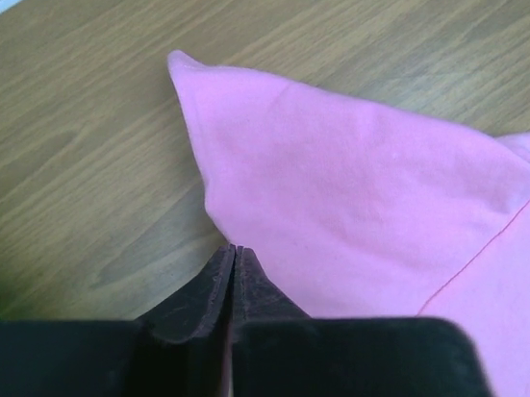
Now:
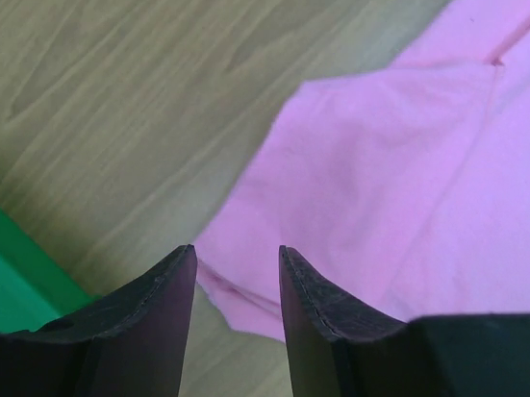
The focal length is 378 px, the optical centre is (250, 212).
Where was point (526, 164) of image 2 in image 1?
out of view
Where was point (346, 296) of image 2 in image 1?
on the gripper
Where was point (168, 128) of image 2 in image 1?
hidden
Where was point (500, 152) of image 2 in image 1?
out of view
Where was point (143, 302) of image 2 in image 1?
on the gripper
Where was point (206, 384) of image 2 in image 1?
out of view
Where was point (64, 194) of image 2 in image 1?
out of view
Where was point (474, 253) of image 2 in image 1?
out of view
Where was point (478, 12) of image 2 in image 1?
out of view
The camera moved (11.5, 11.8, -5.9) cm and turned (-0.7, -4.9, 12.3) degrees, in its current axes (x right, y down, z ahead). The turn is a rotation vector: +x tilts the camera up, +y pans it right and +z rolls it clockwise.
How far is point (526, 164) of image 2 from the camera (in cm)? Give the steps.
Match in image 1: out of view, so can't triangulate
Estimated depth ≈ 24.1 cm
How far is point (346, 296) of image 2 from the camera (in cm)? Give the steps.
Match in image 1: it moves with the camera, so can't triangulate
Estimated depth ≈ 9.2 cm
